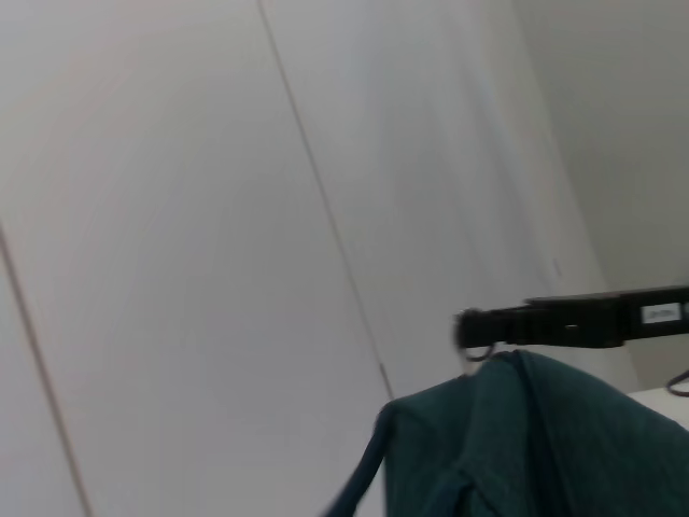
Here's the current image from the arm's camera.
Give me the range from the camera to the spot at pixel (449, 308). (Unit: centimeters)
92.8 centimeters
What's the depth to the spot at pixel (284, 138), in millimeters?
715 millimeters
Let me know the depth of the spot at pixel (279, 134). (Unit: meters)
0.710 meters
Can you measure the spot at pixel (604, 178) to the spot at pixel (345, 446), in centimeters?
127.9 centimeters
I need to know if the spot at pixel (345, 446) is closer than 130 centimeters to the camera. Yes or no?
yes
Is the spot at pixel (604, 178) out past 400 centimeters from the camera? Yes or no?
no
